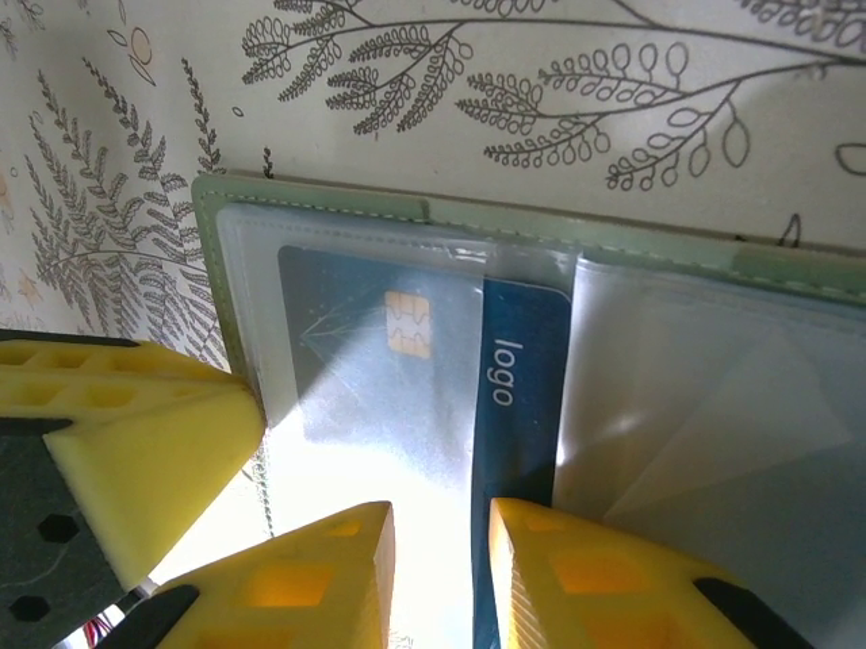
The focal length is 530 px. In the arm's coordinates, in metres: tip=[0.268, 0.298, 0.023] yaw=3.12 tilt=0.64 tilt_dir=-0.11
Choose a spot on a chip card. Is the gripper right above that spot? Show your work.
Chip card: at (367, 352)
Spot straight below the gripper: (470, 498)
Gap right in the image ≈ -0.023 m
Gap up in the image ≈ 0.026 m
Image right, in the arm's axes = (cos(yaw), sin(yaw)) = (cos(3.12), sin(3.12)) = (-1.000, 0.022)
Image up, in the arm's axes = (-sin(yaw), cos(yaw)) = (-0.022, -1.000)
Move = gap right * image right + gap up * image up = -0.023 * (-1.000, 0.022) + 0.026 * (-0.022, -1.000) = (0.022, -0.027) m
New position = tip + move = (0.268, 0.298) + (0.022, -0.027) = (0.290, 0.271) m
Length of the move = sqrt(0.022^2 + (-0.027)^2) = 0.035 m
Lined up (within 0.02 m)? 0.035 >= 0.02, so no
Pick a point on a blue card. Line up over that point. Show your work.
Blue card: at (521, 392)
Spot straight below the gripper: (470, 498)
Gap right in the image ≈ 0.010 m
Gap up in the image ≈ 0.027 m
Image right, in the arm's axes = (cos(yaw), sin(yaw)) = (cos(3.12), sin(3.12)) = (-1.000, 0.022)
Image up, in the arm's axes = (-sin(yaw), cos(yaw)) = (-0.022, -1.000)
Move = gap right * image right + gap up * image up = 0.010 * (-1.000, 0.022) + 0.027 * (-0.022, -1.000) = (-0.011, -0.027) m
New position = tip + move = (0.268, 0.298) + (-0.011, -0.027) = (0.257, 0.271) m
Length of the move = sqrt((-0.011)^2 + (-0.027)^2) = 0.029 m
Already lined up (within 0.02 m)? 0.029 >= 0.02, so no
